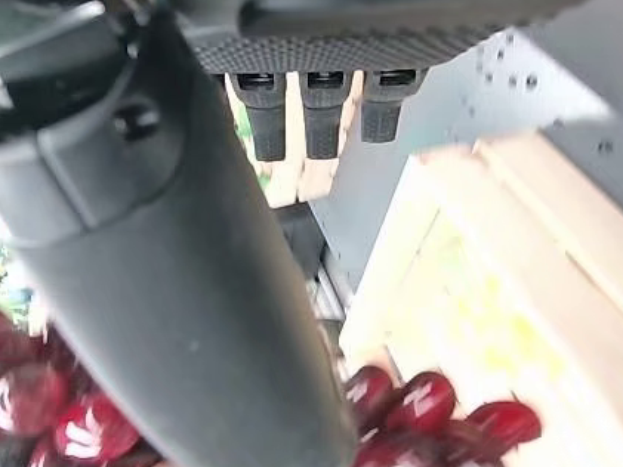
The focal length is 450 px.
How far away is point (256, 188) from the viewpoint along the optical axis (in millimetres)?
66

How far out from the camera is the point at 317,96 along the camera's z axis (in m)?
0.14

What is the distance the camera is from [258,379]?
0.07 metres

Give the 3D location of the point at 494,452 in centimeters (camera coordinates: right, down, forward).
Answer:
(6.6, 8.0, 17.6)

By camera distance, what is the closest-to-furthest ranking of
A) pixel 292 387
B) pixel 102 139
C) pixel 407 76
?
1. pixel 102 139
2. pixel 292 387
3. pixel 407 76

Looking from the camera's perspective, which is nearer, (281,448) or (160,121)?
(160,121)

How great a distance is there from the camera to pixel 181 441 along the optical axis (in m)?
0.07

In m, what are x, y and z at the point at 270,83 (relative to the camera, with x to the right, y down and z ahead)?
(-0.013, -0.048, 0.138)

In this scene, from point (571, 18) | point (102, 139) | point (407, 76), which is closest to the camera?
point (102, 139)

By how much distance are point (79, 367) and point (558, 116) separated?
1.353ft

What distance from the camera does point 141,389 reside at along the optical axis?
6.1cm

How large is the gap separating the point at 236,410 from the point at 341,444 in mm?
29

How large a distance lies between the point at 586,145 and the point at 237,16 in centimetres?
40.7

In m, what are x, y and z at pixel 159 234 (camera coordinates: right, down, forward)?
(-0.018, 0.000, 0.053)

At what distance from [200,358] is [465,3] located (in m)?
0.06

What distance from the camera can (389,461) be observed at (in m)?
0.17

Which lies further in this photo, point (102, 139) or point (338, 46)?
point (338, 46)

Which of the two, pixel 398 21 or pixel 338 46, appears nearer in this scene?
pixel 398 21

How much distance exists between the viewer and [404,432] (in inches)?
6.79

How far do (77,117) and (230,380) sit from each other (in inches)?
1.63

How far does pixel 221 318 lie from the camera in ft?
0.20

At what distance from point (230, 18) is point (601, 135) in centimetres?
40.0

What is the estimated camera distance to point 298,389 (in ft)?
0.24
